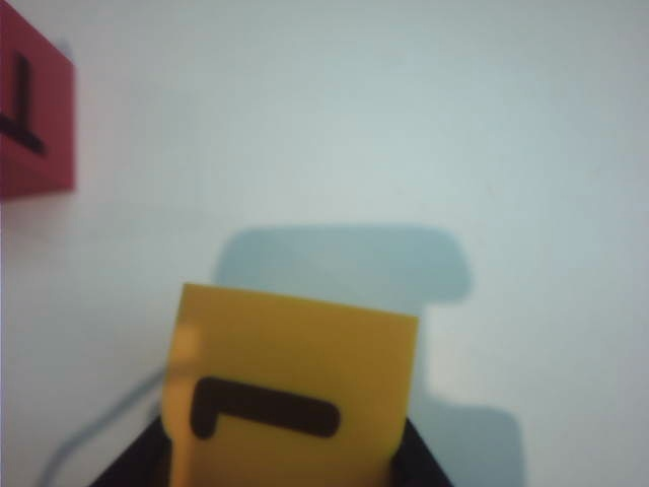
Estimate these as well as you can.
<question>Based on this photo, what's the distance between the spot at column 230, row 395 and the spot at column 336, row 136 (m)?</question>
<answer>0.101 m</answer>
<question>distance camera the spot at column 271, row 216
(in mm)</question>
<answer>161 mm</answer>
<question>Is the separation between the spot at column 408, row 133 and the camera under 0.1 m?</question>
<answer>No</answer>
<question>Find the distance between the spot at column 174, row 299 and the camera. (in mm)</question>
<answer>158 mm</answer>
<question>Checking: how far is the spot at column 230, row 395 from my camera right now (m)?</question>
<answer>0.093 m</answer>
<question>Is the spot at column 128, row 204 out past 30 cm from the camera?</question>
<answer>No</answer>
